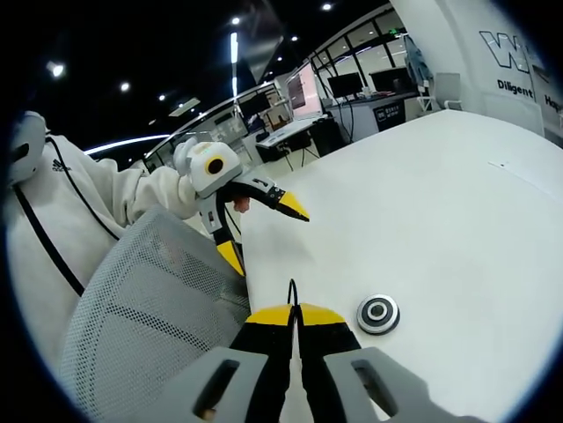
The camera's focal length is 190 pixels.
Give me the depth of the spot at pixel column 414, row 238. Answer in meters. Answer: 0.213 m.
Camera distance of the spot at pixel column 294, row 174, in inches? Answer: 23.0 in.
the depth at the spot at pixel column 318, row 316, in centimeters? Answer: 8.8 cm.
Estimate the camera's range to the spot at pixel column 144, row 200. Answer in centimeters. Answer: 27.3 cm.
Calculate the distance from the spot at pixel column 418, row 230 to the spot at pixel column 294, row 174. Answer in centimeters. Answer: 43.0 cm.
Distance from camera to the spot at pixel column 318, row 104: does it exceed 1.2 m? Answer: No.
